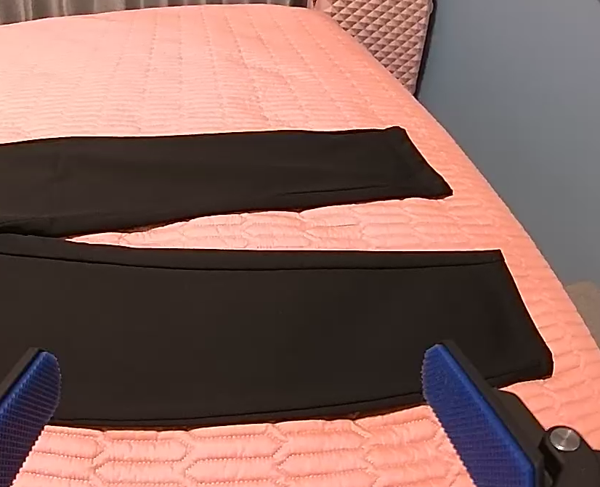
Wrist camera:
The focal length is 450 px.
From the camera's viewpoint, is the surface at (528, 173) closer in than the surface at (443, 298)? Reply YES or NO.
NO
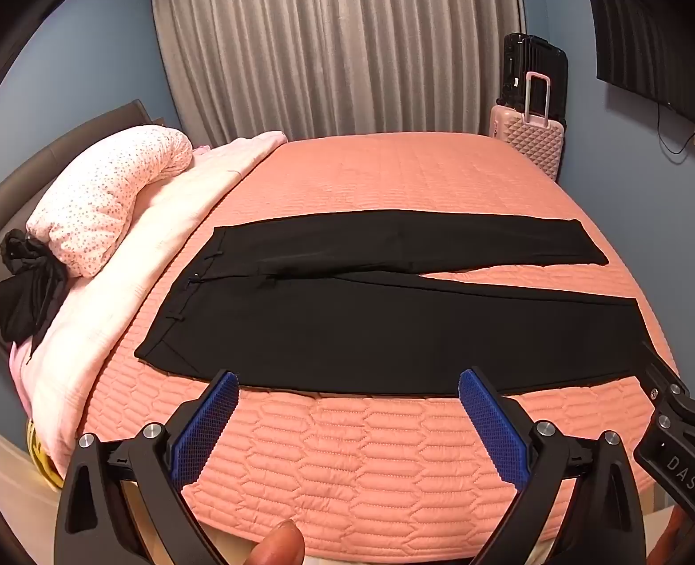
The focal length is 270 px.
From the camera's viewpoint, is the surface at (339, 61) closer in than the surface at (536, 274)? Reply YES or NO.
NO
